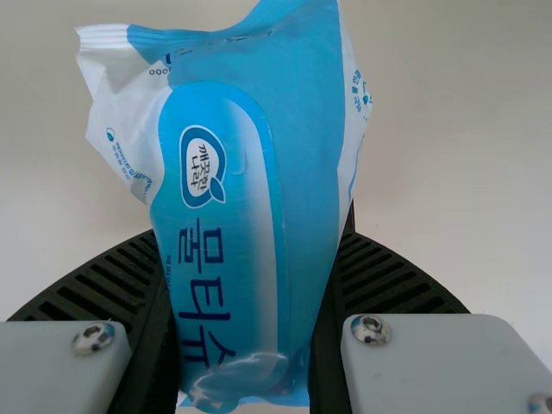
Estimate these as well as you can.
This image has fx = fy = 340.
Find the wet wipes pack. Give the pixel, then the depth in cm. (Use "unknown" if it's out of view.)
[237, 164], 8 centimeters
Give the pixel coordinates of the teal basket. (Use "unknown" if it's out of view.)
unknown
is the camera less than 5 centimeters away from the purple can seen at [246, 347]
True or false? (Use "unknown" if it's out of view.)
unknown
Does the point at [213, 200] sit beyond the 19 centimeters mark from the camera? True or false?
False.
